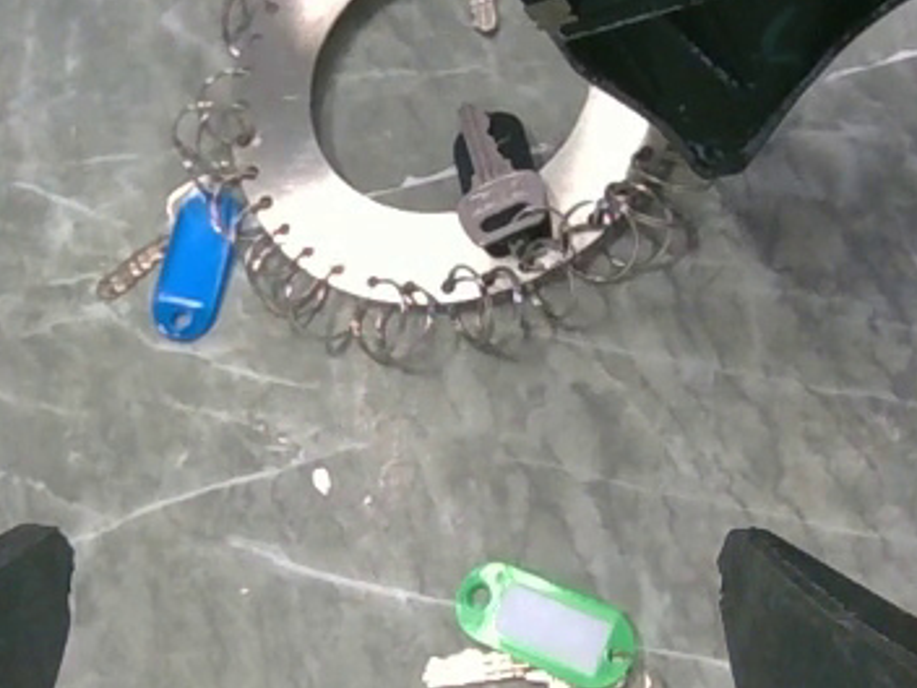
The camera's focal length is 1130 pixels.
> If the blue key at (204, 220) is dragged toward the green-tagged key at (566, 631), which side of the blue key at (204, 220) trails, right or left?
left
> If I put my fingers on the left side of the green-tagged key at (566, 631), from the camera's view, are they between the green-tagged key at (566, 631) and the blue key at (204, 220)?
yes
